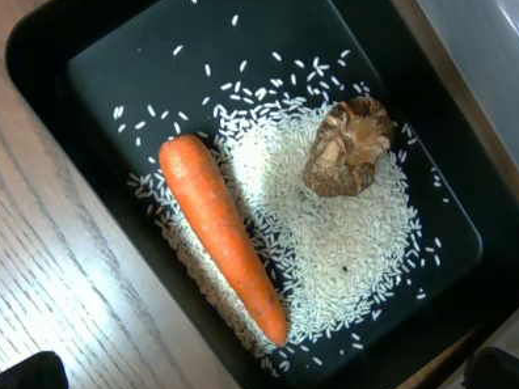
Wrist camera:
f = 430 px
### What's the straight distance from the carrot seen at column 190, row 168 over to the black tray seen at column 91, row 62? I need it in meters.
0.091 metres

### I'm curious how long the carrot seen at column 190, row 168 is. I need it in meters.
0.133 metres

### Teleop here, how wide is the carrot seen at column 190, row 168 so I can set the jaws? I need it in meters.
0.023 metres

